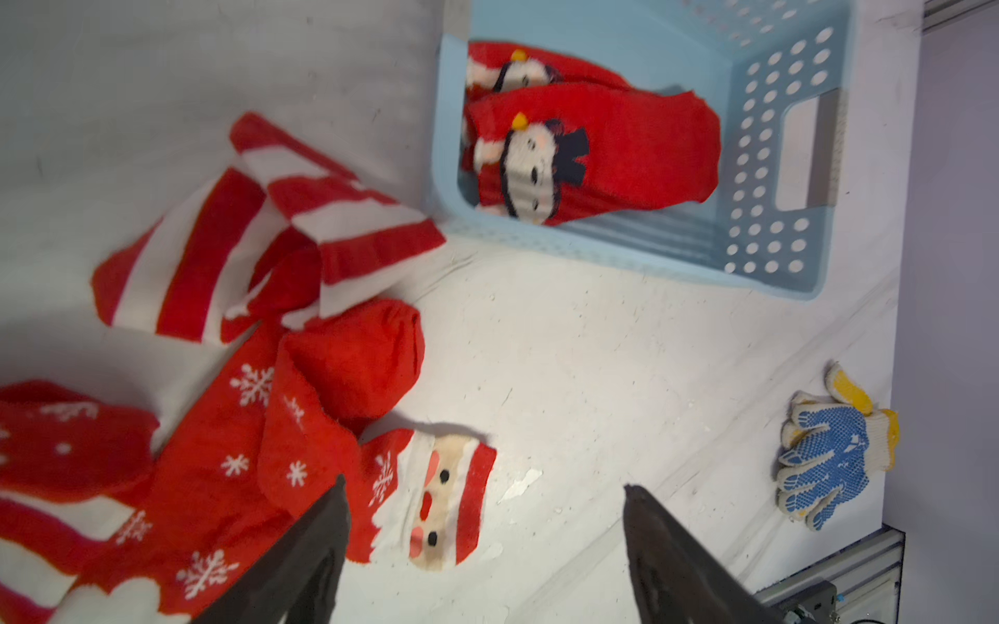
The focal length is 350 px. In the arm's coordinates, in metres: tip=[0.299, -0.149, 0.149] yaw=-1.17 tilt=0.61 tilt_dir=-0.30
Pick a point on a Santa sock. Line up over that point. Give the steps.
Santa sock: at (580, 150)
Going straight down, the gripper lands at: (410, 397)
Gap right in the image ≈ 0.116 m
Gap up in the image ≈ 0.148 m
Image right, in the arm's axes = (cos(yaw), sin(yaw)) = (cos(-1.17), sin(-1.17)) = (0.390, -0.921)
Image up, in the arm's axes = (-sin(yaw), cos(yaw)) = (0.921, 0.390)
Move = gap right × image right + gap up × image up = 0.116 × (0.390, -0.921) + 0.148 × (0.921, 0.390) = (0.182, -0.049) m
Goal = tip + move = (0.299, -0.149) + (0.182, -0.049) = (0.481, -0.198) m
Distance to move = √(0.182² + (-0.049)²) = 0.188 m
Lined up already (within 0.02 m)? 0.188 ≥ 0.02, so no
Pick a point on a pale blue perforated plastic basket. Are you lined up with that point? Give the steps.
Pale blue perforated plastic basket: at (757, 55)
Going straight down, the gripper lands at: (410, 397)
Gap right in the image ≈ 0.292 m
Gap up in the image ≈ 0.246 m
Image right, in the arm's axes = (cos(yaw), sin(yaw)) = (cos(-1.17), sin(-1.17)) = (0.390, -0.921)
Image up, in the arm's axes = (-sin(yaw), cos(yaw)) = (0.921, 0.390)
Move = gap right × image right + gap up × image up = 0.292 × (0.390, -0.921) + 0.246 × (0.921, 0.390) = (0.340, -0.173) m
Goal = tip + move = (0.299, -0.149) + (0.340, -0.173) = (0.639, -0.322) m
Distance to move = √(0.340² + (-0.173)²) = 0.381 m
Lined up (within 0.02 m)? 0.381 ≥ 0.02, so no
